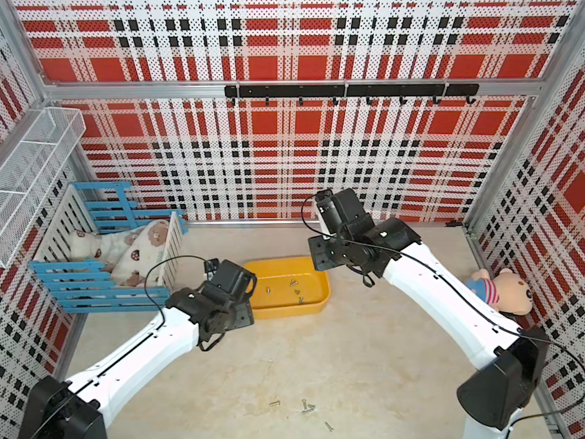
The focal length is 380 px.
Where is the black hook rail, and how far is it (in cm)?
(436, 90), 90.5 cm
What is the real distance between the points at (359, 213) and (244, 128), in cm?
54.6
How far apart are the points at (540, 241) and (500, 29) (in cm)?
50.8
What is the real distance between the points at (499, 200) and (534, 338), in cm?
80.6
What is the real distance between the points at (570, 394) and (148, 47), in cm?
123.4
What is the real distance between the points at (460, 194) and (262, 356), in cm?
79.4
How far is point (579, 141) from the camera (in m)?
0.842
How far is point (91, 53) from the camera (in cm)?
86.4
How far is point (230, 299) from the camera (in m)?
0.639
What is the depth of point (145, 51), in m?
0.864
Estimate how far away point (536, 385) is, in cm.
49.2
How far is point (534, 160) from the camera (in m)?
0.986
